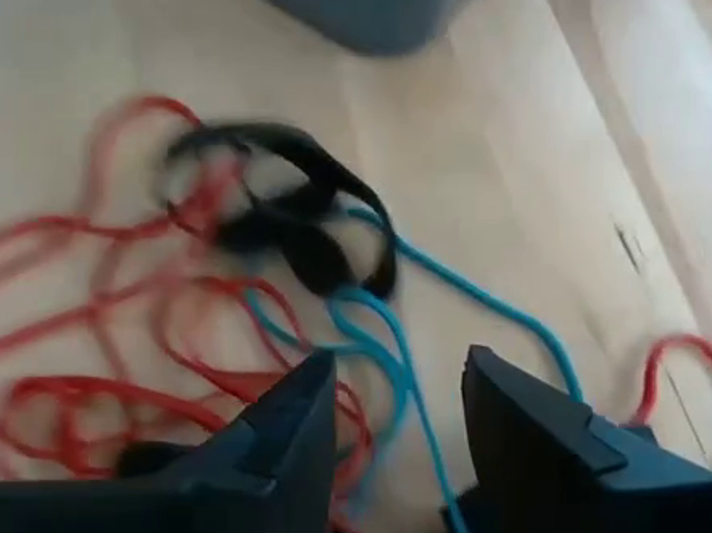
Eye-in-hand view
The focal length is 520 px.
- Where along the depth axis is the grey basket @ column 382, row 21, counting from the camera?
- Looking through the camera, the grey basket @ column 382, row 21 is about 17.2 cm away.
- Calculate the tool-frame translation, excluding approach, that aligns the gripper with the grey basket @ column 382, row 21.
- To center the grey basket @ column 382, row 21 on the tool axis, the gripper moves 0.3 cm left and 7.6 cm up.
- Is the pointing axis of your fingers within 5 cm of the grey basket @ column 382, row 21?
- no
